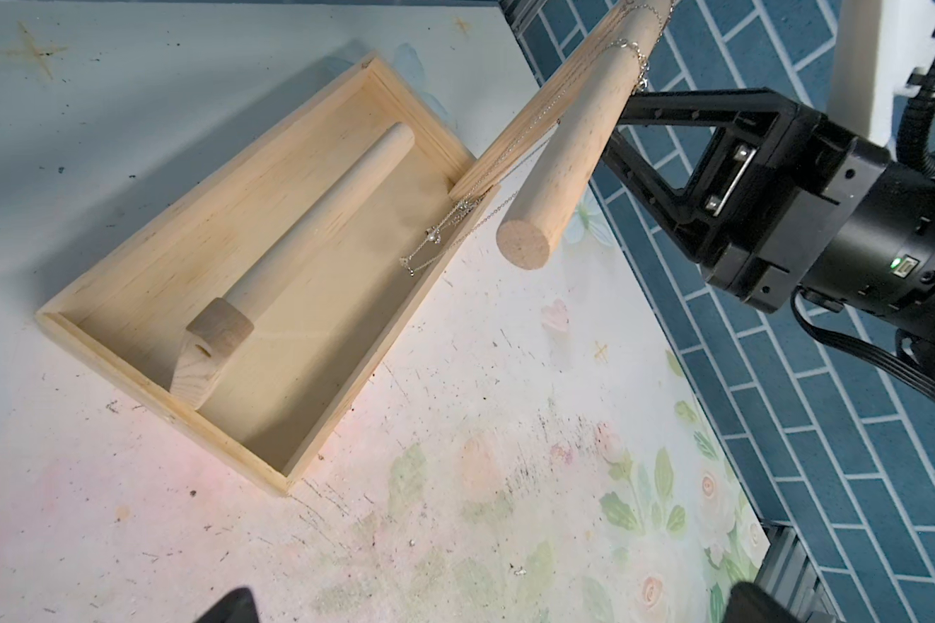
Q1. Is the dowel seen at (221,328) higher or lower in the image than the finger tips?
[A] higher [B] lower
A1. A

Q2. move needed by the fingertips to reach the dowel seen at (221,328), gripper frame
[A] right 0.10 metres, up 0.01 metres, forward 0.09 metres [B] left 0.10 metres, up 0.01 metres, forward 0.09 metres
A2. B

